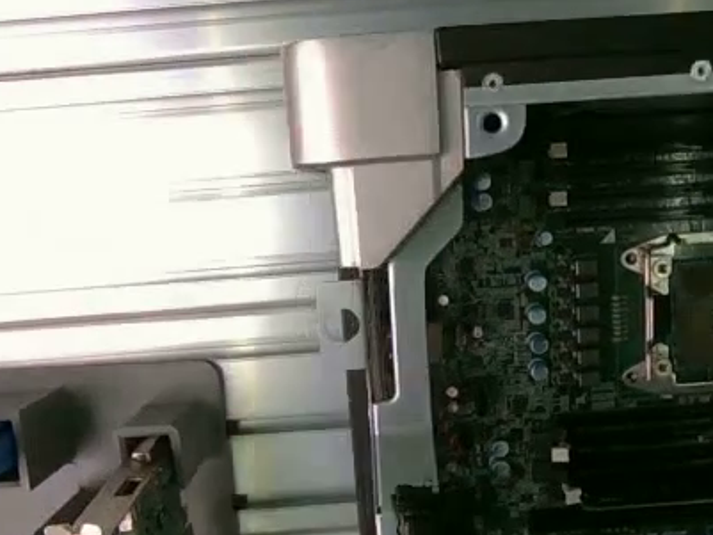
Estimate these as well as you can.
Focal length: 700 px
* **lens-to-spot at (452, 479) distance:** 33.0 cm
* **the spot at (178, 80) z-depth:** 33.5 cm
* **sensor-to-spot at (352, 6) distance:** 32.6 cm
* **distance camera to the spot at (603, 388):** 32.2 cm
